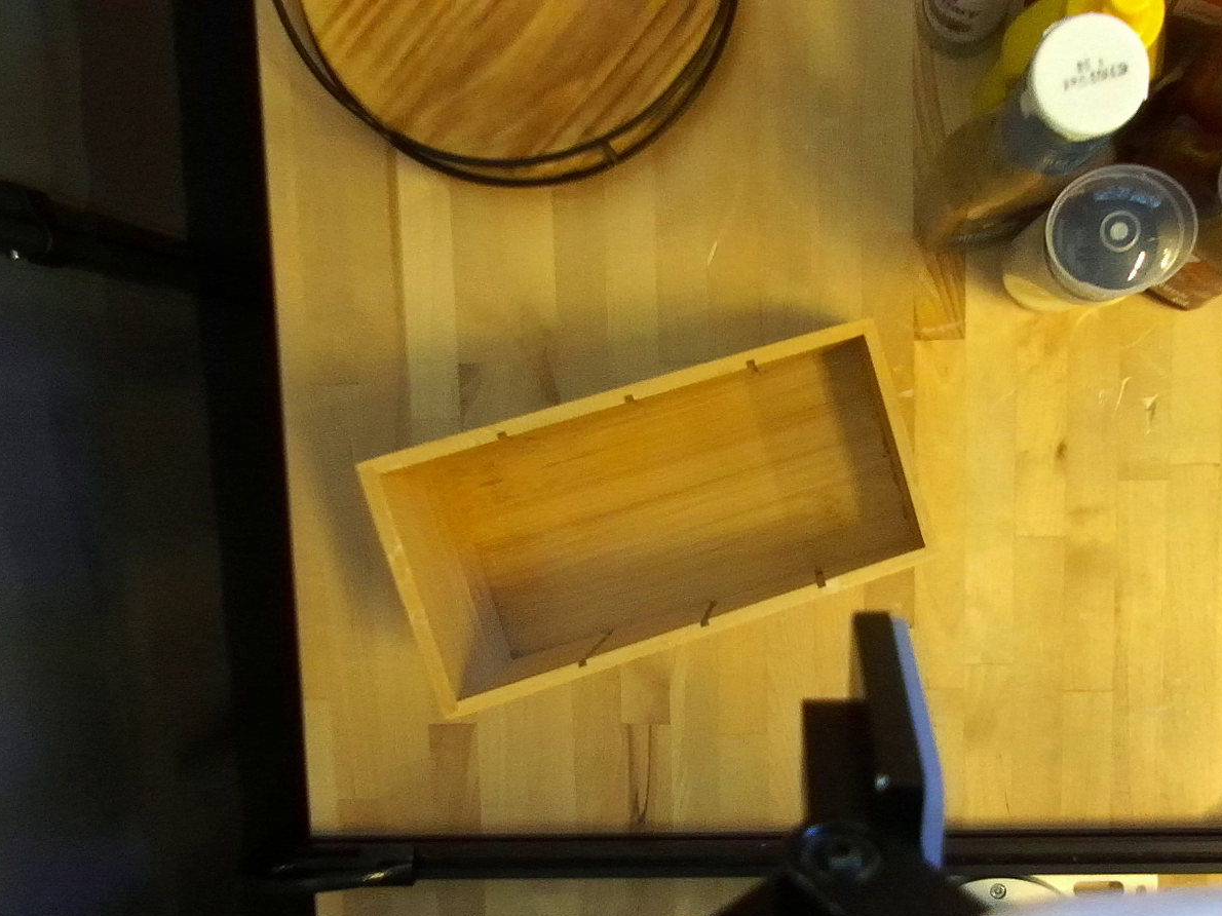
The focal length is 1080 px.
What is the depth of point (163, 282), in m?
0.746
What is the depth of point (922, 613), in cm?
61.2
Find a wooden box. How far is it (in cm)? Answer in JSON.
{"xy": [646, 513], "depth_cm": 60.2}
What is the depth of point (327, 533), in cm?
61.7
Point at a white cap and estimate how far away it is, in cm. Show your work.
Position in the image: (1091, 60)
Endpoints: (1028, 92), (1148, 59)
Span in pixels = √((1148 - 1028)² + (92 - 59)²) = 124 px
Real span ≈ 4.2 cm
Depth = focal length × real span / span in pixels = 1080 × 4.2 / 124 = 36.6 cm
